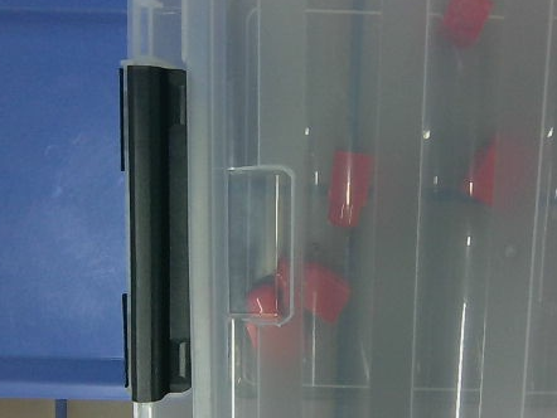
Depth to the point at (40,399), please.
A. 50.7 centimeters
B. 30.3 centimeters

A.

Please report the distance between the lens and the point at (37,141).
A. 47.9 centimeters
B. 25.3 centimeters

A.

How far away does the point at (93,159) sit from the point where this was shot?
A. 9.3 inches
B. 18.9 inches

B.

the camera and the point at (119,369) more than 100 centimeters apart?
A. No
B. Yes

A.

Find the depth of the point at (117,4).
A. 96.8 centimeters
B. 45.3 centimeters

B.

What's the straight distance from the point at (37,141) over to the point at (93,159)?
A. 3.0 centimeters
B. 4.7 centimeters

B.

